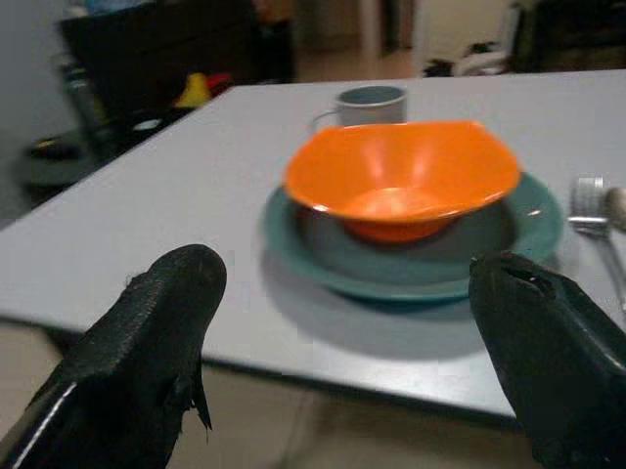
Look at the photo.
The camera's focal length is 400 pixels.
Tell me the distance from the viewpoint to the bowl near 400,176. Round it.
38 cm.
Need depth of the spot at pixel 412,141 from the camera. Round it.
38 cm.
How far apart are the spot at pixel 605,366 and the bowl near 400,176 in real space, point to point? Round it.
33 cm.
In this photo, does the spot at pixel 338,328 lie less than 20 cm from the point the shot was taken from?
No.
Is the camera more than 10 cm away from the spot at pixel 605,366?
No.
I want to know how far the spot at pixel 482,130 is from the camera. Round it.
35 cm.
